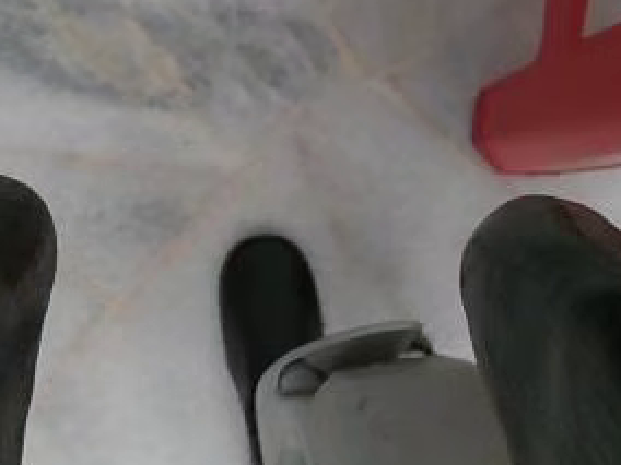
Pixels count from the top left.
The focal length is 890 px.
distance from camera to point 315,27 = 62.2 centimetres
Euclidean distance point 121,404 to point 119,407 = 0.2 centimetres
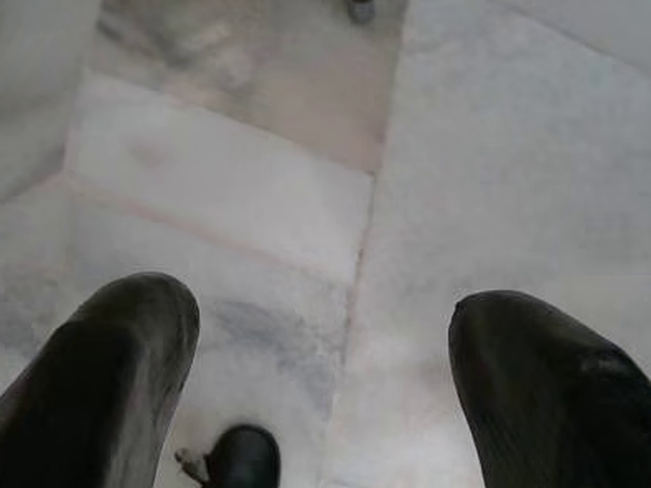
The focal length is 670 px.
distance from camera to point 617,91 = 70.7 centimetres
Euclidean distance point 304,294 to point 604,294 = 29.7 centimetres
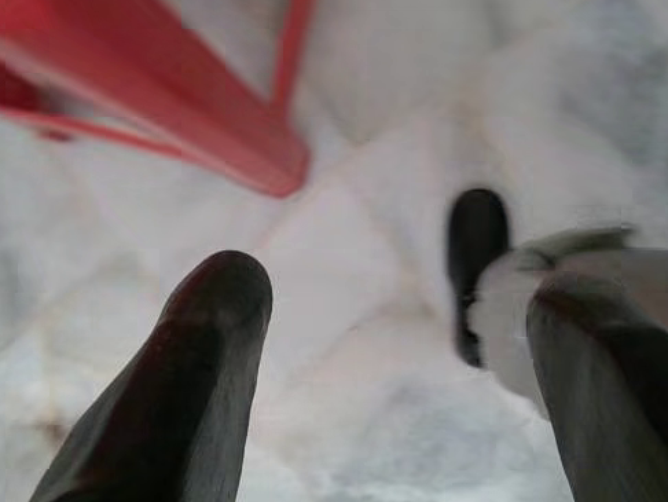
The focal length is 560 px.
distance from camera to point 435,362 = 62.0 centimetres
Euclidean distance point 331,436 to point 184,219 = 30.5 centimetres
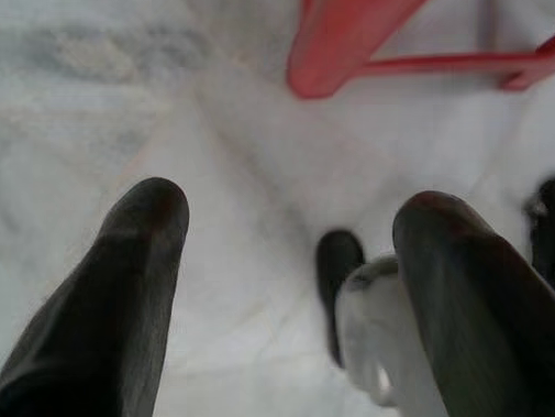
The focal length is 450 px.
distance from camera to point 314,391 = 62.7 centimetres
Euclidean distance point 448,144 to point 4,1 = 64.0 centimetres
